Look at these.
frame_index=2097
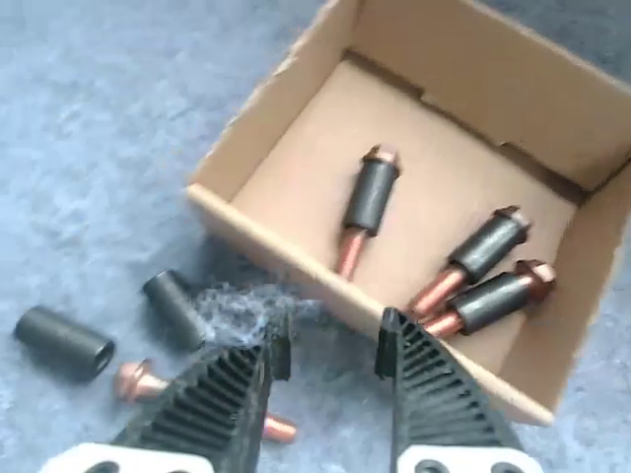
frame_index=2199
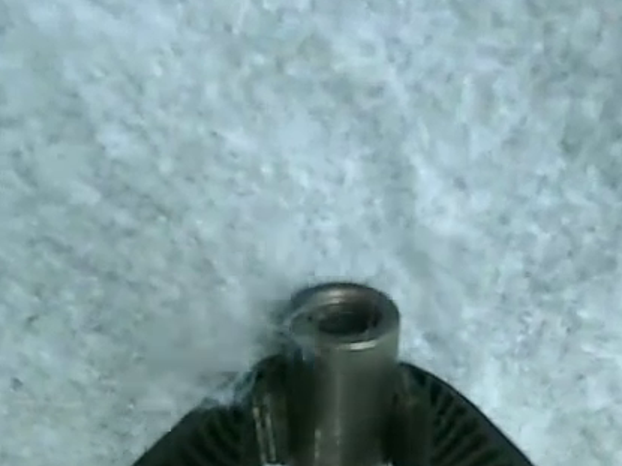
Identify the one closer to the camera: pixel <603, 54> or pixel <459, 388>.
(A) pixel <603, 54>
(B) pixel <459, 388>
A
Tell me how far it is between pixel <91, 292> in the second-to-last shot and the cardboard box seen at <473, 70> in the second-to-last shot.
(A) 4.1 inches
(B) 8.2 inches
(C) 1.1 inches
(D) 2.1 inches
B
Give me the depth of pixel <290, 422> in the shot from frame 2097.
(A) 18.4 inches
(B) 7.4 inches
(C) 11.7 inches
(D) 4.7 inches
B
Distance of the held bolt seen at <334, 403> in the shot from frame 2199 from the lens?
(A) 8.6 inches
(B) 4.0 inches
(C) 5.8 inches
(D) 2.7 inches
B
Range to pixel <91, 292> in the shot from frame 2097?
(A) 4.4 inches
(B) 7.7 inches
B
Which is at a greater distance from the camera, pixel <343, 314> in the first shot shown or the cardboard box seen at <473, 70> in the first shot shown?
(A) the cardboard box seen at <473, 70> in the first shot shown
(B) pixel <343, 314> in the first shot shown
A
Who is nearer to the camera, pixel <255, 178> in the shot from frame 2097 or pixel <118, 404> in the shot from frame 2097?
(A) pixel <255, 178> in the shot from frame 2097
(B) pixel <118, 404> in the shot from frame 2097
B
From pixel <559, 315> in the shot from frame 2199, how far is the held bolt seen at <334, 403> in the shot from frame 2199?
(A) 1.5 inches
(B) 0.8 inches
A
